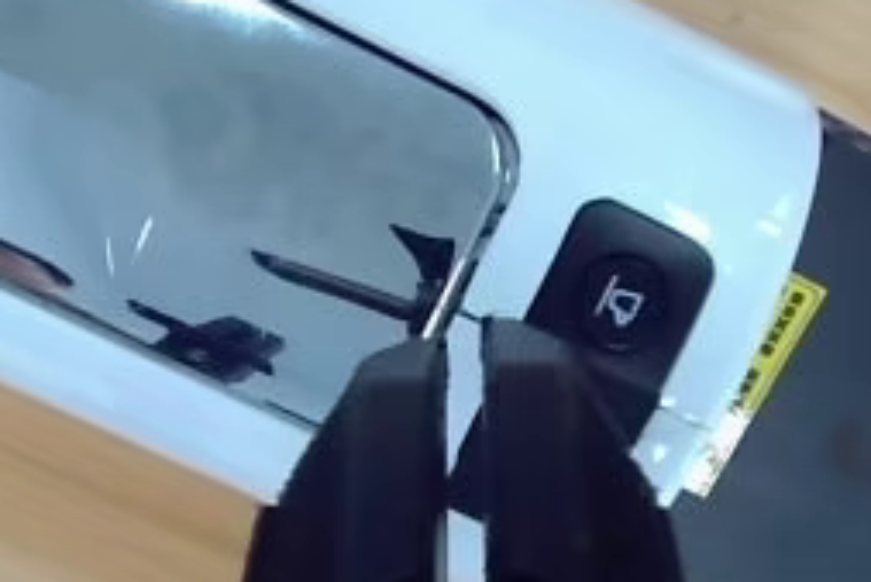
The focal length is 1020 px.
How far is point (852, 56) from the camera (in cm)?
33.4
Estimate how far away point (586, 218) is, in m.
0.131
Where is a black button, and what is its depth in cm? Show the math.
Pixel: (624, 287)
Endpoints: (623, 253), (623, 352)
Span in pixels = 352 - 253 = 99 px
Actual span ≈ 1.3 cm
Distance = focal length * actual span / span in pixels = 1020 * 1.3 / 99 = 13.4 cm
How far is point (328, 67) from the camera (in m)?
0.130
